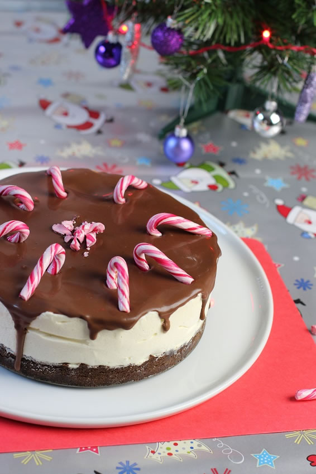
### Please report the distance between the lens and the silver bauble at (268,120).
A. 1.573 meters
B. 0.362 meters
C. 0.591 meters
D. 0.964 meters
D

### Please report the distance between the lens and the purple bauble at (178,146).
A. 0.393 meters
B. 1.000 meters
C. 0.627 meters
B

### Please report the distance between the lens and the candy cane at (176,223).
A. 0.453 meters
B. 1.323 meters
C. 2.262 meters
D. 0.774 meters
D

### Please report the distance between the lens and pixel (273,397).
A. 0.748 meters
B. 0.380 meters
A

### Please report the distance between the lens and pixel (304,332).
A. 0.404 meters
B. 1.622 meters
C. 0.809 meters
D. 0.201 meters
C

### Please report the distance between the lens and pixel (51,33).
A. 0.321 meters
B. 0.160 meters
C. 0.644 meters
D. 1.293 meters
D

